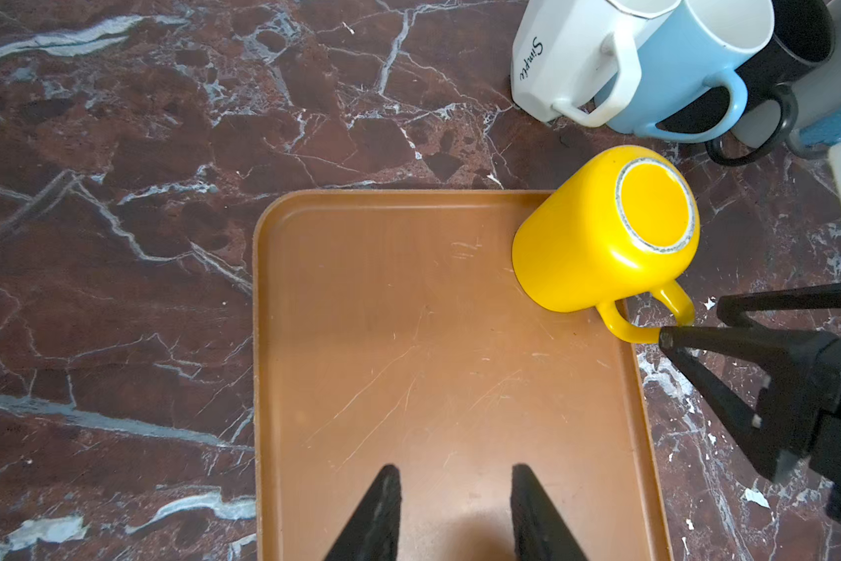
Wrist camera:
[request] lateral offset of the orange tray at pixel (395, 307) from the gripper fingers?
[reply] Left 0.040 m.
[request] How far must I push the gripper forward so the fingertips line up with the orange tray?
[reply] 0.146 m.
